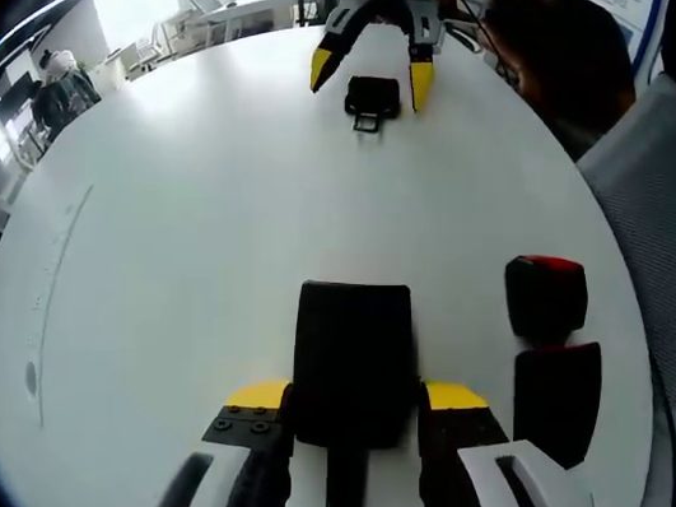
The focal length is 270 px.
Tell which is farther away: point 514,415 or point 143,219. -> point 143,219
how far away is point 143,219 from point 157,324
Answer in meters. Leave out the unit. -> 0.098
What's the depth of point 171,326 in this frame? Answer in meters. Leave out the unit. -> 0.142
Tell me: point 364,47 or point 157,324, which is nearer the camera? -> point 157,324
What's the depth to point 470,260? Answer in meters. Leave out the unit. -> 0.153
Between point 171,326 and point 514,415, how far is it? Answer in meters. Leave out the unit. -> 0.206
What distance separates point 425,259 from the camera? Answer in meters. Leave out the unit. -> 0.156
